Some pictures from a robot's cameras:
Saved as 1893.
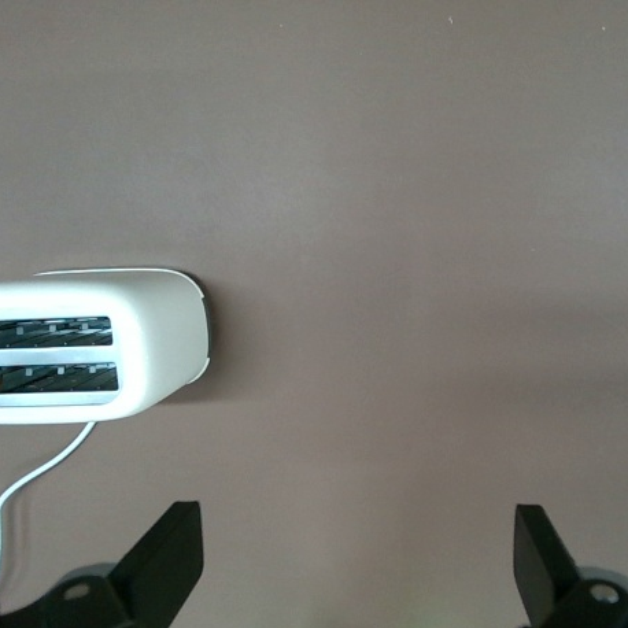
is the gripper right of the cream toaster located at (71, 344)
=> Yes.
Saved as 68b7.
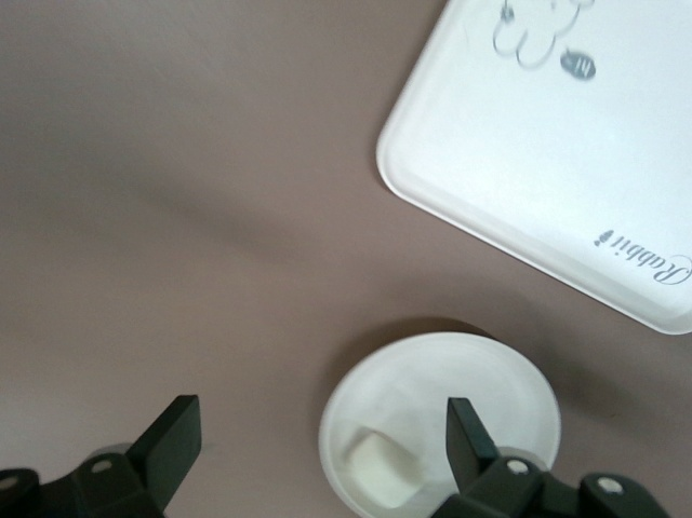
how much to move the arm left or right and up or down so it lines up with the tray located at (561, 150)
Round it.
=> Right by 0.17 m / up by 0.13 m.
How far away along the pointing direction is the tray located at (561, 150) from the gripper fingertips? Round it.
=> About 0.15 m.
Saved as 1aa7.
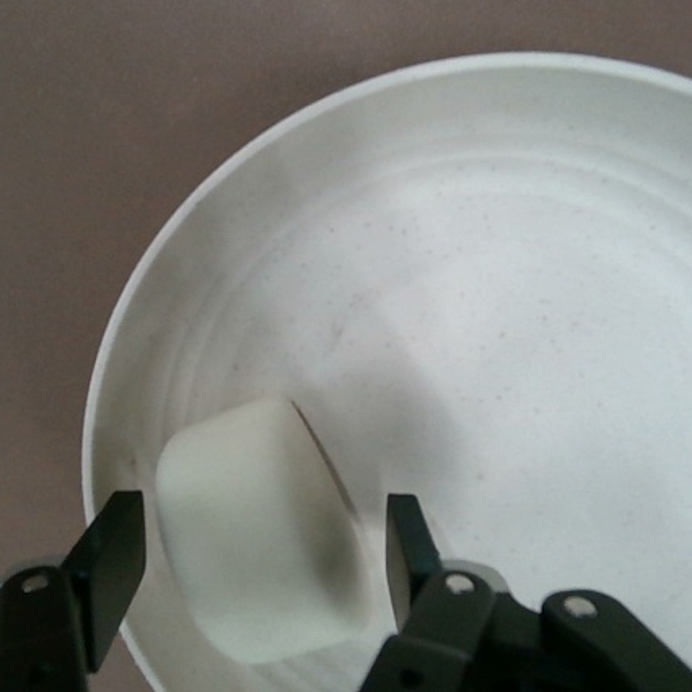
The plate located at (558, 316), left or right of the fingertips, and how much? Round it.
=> Right by 0.07 m.
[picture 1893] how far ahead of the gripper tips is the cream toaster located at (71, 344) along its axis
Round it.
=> About 0.33 m.
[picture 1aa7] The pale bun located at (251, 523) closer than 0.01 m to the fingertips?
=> No.
